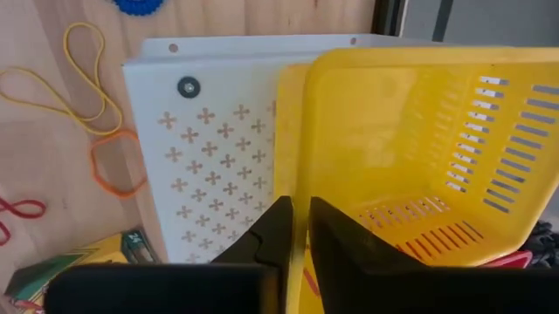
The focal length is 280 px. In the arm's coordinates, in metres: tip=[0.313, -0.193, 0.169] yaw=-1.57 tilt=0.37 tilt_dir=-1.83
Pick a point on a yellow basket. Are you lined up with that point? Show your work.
Yellow basket: pixel (419, 148)
Where the gripper would land: (271, 164)
Offset right in the image ≈ 0.109 m
Offset up in the image ≈ -0.013 m, ignoring height (the point only appears above the landing spot because of the viewpoint)
Image right, in the arm's axes = (cos(yaw), sin(yaw)) = (cos(-1.57), sin(-1.57)) = (0.001, -1.000)
Image up, in the arm's axes = (-sin(yaw), cos(yaw)) = (1.000, 0.001)
Move = offset right * image right + offset up * image up = 0.109 * (0.001, -1.000) + (-0.013) * (1.000, 0.001) = (-0.013, -0.109) m
Target = tip + move = (0.313, -0.193) + (-0.013, -0.109) = (0.300, -0.302) m
Distance to move = sqrt((-0.013)^2 + (-0.109)^2) = 0.110 m
Lined up (within 0.02 m)? 0.110 >= 0.02, so no
